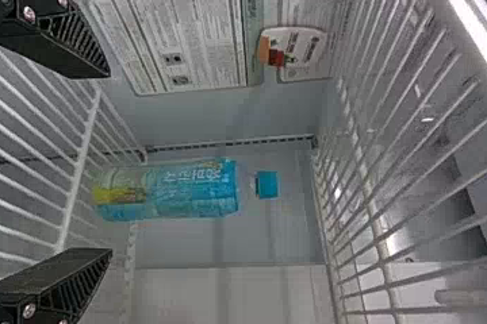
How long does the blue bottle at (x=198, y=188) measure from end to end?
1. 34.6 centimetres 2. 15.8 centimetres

2

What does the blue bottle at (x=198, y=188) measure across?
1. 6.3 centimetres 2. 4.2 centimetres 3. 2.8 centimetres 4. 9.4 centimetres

1

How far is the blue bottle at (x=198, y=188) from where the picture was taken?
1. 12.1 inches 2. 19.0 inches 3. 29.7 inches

1

